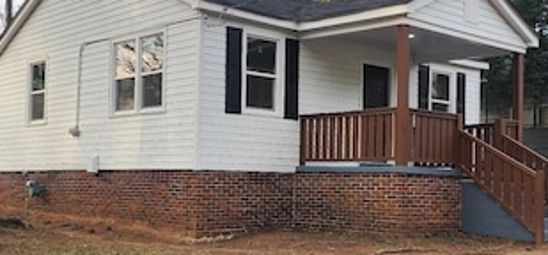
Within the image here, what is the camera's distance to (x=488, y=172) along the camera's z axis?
10.5 meters

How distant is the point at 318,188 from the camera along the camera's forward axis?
11.3 metres

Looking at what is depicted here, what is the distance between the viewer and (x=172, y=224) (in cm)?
1069

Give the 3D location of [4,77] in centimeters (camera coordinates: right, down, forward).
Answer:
(-563, -105, 1503)

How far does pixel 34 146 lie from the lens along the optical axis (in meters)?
13.8

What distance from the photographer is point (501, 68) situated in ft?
67.4

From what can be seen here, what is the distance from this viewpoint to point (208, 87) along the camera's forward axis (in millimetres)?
10584

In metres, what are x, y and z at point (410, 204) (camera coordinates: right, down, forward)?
(1.95, 1.10, 10.31)

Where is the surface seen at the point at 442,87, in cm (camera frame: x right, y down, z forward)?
(350, -82, 1513)

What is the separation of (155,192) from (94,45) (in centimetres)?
315

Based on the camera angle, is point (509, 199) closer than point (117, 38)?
Yes

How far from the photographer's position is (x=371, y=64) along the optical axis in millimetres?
13284

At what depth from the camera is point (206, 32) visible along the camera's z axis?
418 inches

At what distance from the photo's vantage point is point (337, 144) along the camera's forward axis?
1121 cm

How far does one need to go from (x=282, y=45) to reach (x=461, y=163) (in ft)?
11.0

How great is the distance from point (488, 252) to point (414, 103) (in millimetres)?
5550

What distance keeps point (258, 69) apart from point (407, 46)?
92.4 inches

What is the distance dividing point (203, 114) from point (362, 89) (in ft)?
12.3

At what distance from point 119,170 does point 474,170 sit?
559 centimetres

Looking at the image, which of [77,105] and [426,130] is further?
[77,105]
